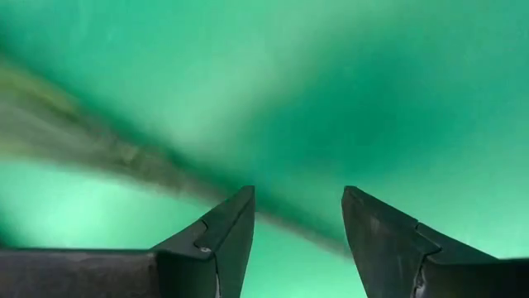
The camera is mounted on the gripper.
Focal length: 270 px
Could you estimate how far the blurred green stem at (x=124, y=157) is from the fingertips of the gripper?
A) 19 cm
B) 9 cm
B
